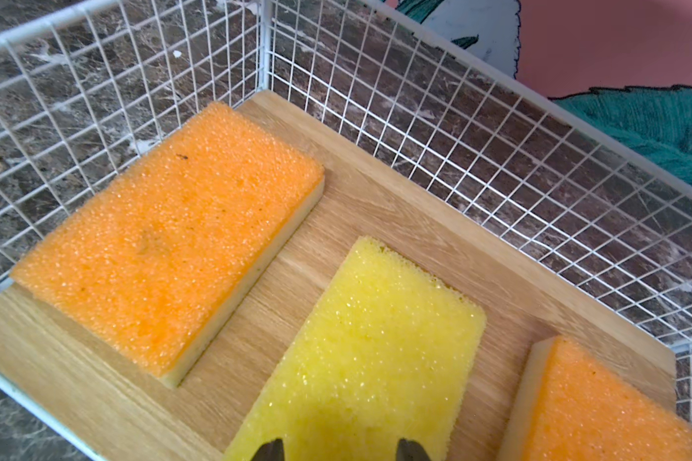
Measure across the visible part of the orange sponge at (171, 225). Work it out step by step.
Physical size ≈ 11.5 cm
Endpoints: (92, 331), (251, 121)
Size in pixels = √((251 - 92)² + (331 - 121)²) = 263 px
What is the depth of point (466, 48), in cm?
33.2
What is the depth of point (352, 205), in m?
0.190
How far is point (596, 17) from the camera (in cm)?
27.3
